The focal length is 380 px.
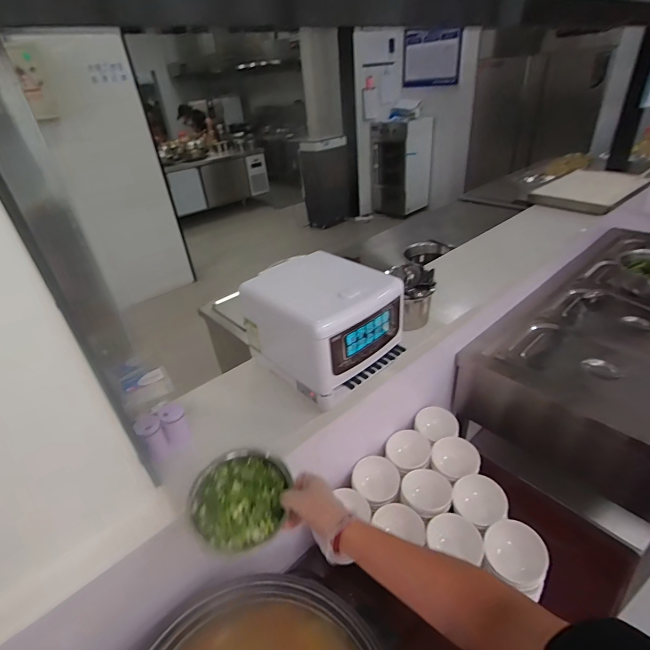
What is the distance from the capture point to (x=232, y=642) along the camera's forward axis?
0.67 m

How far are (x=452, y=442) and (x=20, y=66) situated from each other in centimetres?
273.8

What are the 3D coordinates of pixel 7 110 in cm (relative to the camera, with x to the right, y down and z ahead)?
(-41.2, -27.9, 49.6)

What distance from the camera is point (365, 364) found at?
802 millimetres

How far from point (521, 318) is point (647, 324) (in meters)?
0.38

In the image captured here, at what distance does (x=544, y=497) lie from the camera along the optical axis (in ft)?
3.54

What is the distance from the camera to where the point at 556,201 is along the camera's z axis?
1.76m

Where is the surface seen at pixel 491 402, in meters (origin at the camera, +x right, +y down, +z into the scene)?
(0.516, 0.240, 1.182)

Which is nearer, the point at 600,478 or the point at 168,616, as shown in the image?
the point at 168,616

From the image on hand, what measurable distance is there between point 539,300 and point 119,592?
159.1cm

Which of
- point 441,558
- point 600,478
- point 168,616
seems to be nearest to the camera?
point 441,558

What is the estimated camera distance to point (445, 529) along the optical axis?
2.848 feet

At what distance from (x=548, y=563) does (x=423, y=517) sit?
0.26 m

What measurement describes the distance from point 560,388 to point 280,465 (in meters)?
0.86

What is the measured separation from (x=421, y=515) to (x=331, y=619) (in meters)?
0.33

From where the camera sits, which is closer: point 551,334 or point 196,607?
point 196,607

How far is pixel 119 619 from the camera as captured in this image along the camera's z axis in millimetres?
824

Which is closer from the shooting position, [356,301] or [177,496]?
[177,496]

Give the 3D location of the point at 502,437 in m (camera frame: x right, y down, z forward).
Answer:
(0.563, 0.355, 1.208)

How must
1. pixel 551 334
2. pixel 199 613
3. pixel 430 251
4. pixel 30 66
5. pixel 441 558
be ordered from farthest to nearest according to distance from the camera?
pixel 30 66 > pixel 430 251 > pixel 551 334 > pixel 199 613 > pixel 441 558

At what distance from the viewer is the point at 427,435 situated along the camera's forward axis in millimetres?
1122

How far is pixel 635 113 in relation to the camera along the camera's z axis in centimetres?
200.6

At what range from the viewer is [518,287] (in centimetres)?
124.6
